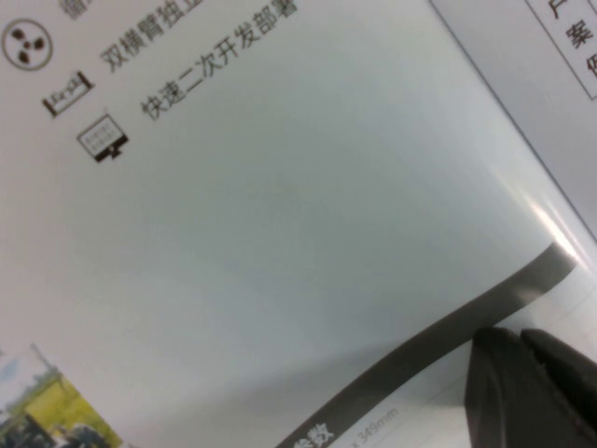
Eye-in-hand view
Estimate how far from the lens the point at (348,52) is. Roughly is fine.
Estimated at 11 centimetres.

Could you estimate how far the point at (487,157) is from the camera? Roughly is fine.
Roughly 12 centimetres.

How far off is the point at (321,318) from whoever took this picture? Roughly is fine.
Its depth is about 11 centimetres.

